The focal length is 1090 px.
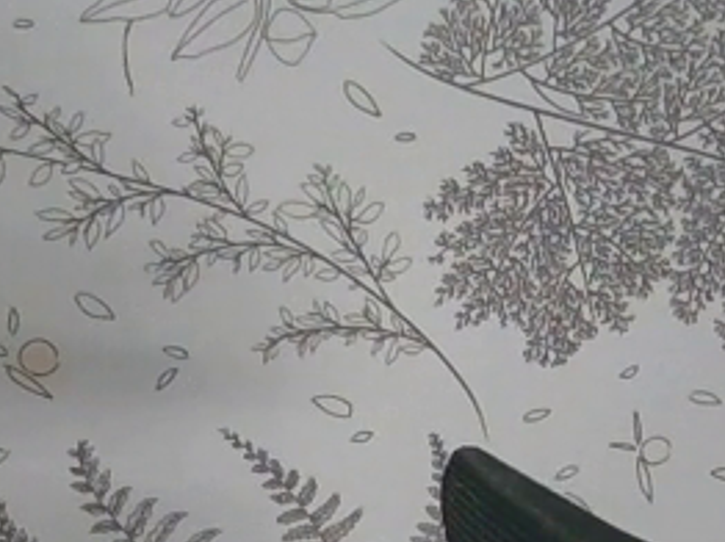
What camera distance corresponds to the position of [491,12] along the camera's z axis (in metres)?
0.210

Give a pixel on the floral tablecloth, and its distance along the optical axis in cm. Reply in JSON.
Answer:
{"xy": [217, 219], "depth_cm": 20.0}

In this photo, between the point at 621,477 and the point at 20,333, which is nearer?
the point at 20,333

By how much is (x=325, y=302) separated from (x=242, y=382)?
22mm

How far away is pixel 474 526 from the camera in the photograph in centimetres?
13.7

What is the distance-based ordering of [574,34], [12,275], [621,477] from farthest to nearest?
[621,477] > [574,34] > [12,275]

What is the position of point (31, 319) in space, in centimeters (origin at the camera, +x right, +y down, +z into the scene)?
(-6.0, 0.9, 19.3)

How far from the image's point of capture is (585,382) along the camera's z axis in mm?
232

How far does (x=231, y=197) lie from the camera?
0.200 meters

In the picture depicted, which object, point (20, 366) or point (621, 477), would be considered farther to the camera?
point (621, 477)

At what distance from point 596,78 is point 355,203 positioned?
52 mm

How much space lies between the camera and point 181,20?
7.54 inches

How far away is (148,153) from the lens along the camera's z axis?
194 mm

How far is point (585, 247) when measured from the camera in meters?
0.226

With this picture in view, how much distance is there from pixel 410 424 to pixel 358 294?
0.097 feet

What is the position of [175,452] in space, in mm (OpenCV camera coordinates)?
(-36, 35, 207)

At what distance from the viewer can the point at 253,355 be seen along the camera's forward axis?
0.208m

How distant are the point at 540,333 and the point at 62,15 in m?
0.112
